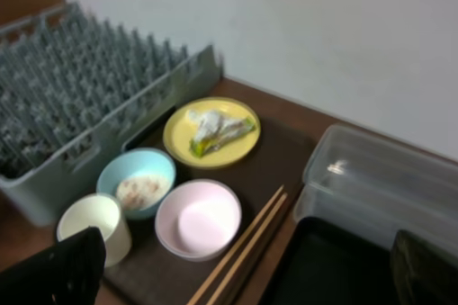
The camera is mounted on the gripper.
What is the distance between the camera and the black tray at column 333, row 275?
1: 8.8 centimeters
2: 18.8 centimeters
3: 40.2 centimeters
3
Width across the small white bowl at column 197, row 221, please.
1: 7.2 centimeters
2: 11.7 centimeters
2
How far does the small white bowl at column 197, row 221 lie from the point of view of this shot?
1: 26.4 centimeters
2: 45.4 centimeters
2
